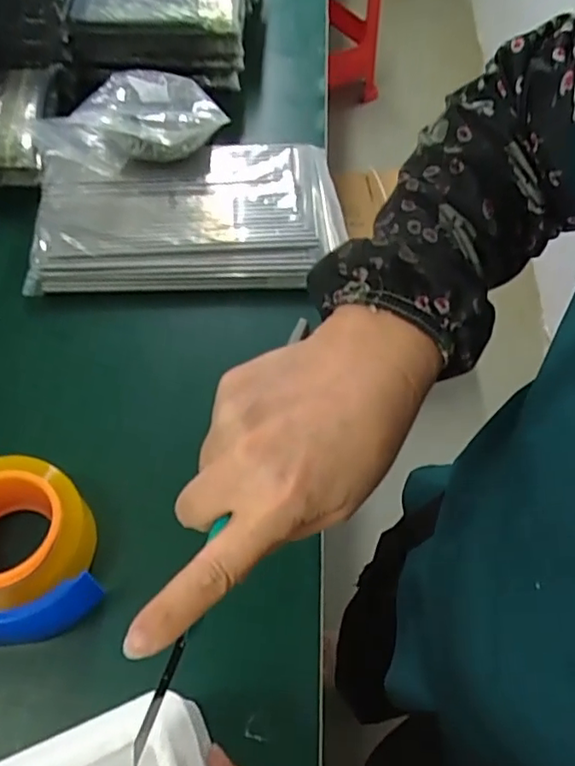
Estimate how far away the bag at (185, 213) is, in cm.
58.1
